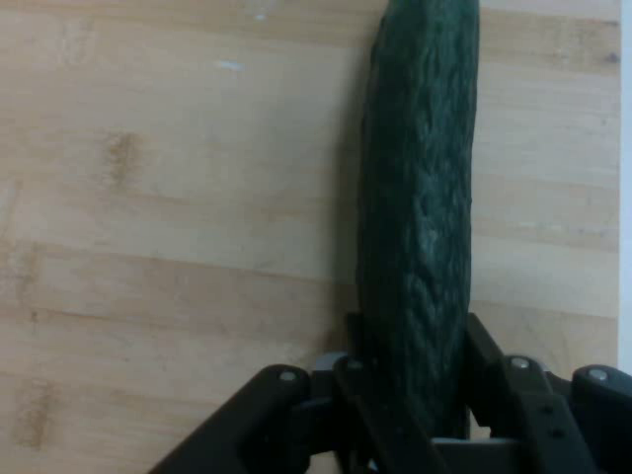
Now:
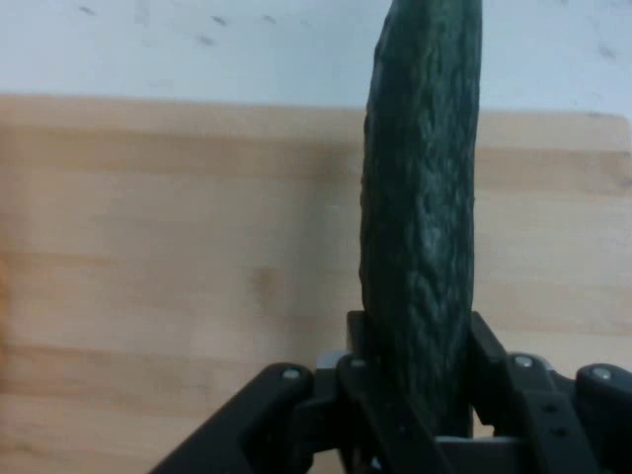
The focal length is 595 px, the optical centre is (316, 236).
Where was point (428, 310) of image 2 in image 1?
moved
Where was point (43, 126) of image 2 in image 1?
out of view
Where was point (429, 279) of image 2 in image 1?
moved
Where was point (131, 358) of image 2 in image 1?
out of view
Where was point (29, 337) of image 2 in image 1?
out of view
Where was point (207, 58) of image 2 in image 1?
out of view
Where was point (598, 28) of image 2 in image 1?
out of view
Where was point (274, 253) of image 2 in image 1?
[140, 114]
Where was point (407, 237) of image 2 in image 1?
moved
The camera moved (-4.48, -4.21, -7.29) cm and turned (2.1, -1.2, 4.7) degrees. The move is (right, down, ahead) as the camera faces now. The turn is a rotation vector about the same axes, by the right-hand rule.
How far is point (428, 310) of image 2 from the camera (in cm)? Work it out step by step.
Match in image 1: it moved, so can't triangulate
Depth by eye ≈ 14.8 cm
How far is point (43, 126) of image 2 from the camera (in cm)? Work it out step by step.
Match in image 1: out of view, so can't triangulate
Depth by eye ≈ 33.3 cm
